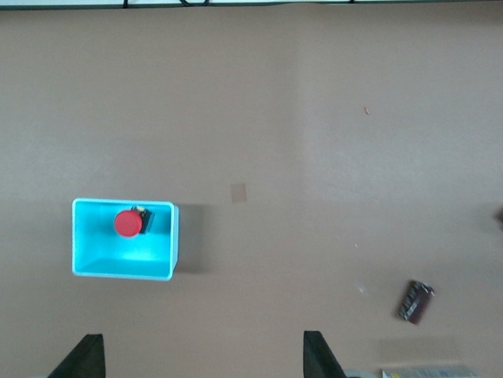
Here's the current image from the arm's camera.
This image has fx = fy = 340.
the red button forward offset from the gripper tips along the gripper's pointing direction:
296 mm
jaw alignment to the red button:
left by 123 mm, up by 23 mm
